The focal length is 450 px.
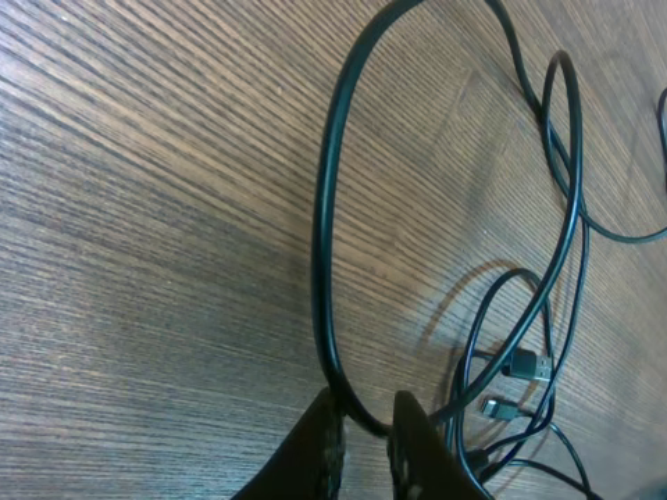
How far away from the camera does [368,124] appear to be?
0.158 metres

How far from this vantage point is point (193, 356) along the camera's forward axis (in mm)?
138

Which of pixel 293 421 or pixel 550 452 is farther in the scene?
pixel 550 452

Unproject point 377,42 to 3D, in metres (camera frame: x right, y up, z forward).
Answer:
(0.015, 0.071, 0.154)

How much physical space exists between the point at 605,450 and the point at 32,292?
1.249ft

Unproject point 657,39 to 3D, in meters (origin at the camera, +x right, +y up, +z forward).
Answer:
(0.204, 0.133, 0.264)

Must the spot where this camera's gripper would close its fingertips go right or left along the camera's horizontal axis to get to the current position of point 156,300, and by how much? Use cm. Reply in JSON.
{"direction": "left", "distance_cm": 5.6}

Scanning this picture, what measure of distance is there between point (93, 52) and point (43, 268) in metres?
0.053

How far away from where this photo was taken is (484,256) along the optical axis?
0.673ft

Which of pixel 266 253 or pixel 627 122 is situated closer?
pixel 266 253

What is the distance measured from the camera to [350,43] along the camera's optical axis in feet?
0.487

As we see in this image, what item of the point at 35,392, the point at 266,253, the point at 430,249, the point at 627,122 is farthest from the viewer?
the point at 627,122

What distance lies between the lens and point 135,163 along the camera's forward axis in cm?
12.1

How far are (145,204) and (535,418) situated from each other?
9.51 inches

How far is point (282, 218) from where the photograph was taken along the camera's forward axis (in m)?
0.146

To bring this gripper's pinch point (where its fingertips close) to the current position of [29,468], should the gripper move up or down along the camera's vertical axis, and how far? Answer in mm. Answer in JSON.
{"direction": "down", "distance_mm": 21}

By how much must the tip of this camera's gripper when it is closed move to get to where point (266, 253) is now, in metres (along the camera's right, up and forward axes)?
(-0.029, 0.033, 0.050)

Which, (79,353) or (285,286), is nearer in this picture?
(79,353)

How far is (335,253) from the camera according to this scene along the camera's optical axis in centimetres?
15.9

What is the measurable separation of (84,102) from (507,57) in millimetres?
164

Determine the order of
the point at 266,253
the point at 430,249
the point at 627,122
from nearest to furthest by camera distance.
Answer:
the point at 266,253 < the point at 430,249 < the point at 627,122

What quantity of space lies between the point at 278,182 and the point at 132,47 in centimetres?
5.2

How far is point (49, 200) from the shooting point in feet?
0.368

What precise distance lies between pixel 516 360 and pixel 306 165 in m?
0.156

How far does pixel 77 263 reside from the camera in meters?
0.118

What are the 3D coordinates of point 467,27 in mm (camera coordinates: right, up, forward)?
(54, 89, 175)

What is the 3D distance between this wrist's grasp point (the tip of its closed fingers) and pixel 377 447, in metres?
0.106
